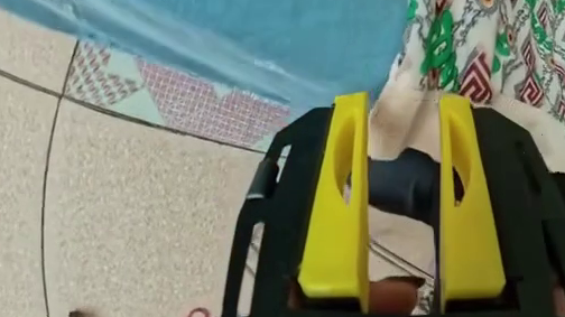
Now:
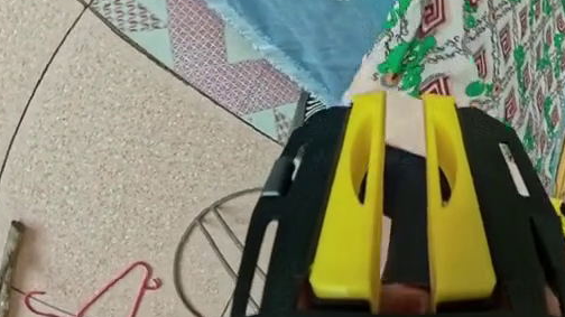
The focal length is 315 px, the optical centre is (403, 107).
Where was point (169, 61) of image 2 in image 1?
[158, 118]
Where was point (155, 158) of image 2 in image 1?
[178, 214]
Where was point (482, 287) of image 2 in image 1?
on the gripper
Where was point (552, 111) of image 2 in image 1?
out of view
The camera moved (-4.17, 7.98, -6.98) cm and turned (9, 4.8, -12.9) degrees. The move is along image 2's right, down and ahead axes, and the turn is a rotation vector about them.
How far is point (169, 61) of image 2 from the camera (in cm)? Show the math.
In image 1: (158, 118)
Lens distortion: too large to triangulate
Estimated depth ≈ 53.0 cm
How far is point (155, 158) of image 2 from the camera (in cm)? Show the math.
In image 1: (178, 214)
Lens distortion: too large to triangulate
Estimated depth ≈ 53.0 cm
